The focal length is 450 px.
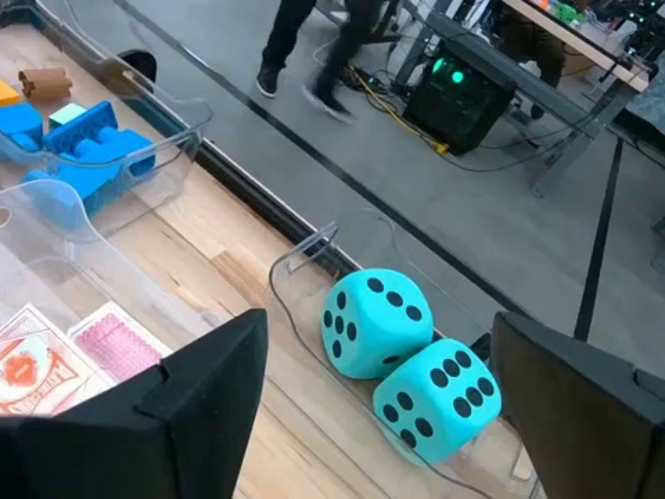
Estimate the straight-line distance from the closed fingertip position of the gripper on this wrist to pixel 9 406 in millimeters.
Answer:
299

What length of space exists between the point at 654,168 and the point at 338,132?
3.74m

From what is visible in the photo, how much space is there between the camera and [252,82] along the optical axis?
8.218 feet

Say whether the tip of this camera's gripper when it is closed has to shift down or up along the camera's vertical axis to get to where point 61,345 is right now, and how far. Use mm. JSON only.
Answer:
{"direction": "down", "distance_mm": 47}

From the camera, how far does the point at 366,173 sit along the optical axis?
7.640 feet

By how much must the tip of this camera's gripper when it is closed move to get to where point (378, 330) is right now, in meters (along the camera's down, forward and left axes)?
(0.051, 0.279, -0.028)

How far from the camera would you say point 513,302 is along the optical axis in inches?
82.07

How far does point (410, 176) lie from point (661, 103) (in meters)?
4.05

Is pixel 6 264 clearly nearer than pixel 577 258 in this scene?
Yes

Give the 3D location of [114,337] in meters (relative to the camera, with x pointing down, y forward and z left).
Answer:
(0.067, 0.344, 0.166)

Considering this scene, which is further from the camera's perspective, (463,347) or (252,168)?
(252,168)

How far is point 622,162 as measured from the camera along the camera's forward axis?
4.17m

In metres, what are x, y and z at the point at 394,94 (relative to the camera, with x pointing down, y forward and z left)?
(-1.052, 3.068, -0.421)

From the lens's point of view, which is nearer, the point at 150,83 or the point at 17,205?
the point at 17,205

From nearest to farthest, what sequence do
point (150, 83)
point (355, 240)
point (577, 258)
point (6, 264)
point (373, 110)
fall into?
1. point (6, 264)
2. point (355, 240)
3. point (150, 83)
4. point (577, 258)
5. point (373, 110)

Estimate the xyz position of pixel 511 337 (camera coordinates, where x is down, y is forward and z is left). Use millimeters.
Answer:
(19, 95, -38)

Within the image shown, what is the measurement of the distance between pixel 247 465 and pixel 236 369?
1.017ft

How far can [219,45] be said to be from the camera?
2632 millimetres

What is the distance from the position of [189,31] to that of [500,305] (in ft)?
7.45

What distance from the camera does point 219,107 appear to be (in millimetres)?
2220

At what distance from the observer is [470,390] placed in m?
0.38

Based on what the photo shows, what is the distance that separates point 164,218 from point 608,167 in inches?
172.39

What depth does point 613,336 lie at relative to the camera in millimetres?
2227

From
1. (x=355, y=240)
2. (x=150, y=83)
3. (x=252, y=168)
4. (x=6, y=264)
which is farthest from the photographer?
(x=252, y=168)

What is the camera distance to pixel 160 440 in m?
0.06

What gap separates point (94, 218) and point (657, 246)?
148.21 inches

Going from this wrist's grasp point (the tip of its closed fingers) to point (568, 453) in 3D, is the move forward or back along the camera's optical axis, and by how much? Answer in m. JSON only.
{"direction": "back", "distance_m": 0.033}
